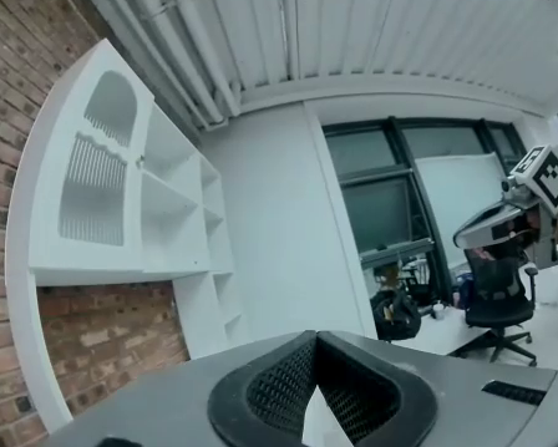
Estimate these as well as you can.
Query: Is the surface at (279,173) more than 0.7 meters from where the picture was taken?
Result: Yep.
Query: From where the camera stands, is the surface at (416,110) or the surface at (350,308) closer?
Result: surface at (350,308)
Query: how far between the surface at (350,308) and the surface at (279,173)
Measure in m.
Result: 1.23
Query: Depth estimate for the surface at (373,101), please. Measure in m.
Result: 1.65
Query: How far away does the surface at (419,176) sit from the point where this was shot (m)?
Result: 1.64
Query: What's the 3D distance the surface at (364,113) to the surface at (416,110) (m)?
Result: 0.71
